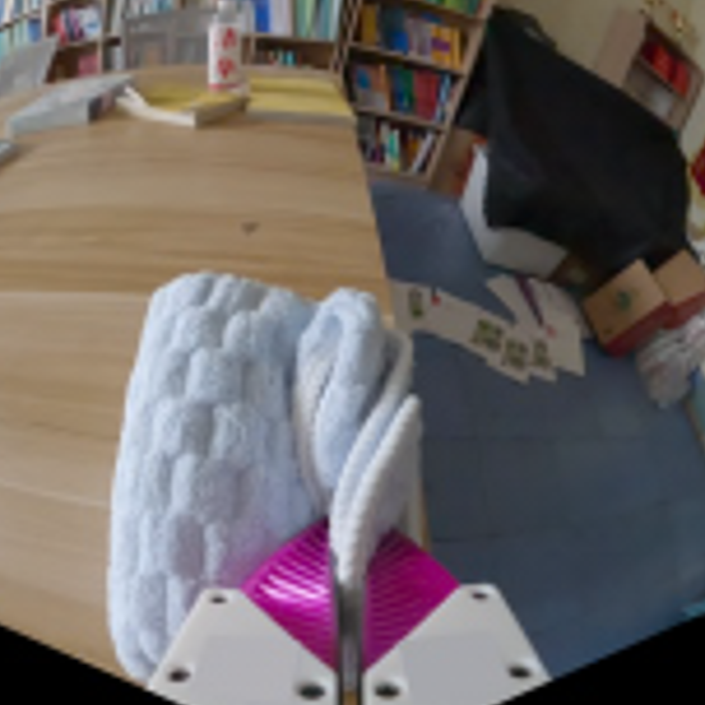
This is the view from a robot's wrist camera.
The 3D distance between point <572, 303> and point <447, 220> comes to 0.7 m.
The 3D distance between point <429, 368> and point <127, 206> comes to 1.1 m.
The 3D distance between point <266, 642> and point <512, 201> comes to 1.7 m.
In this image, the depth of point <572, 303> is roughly 1.7 m.
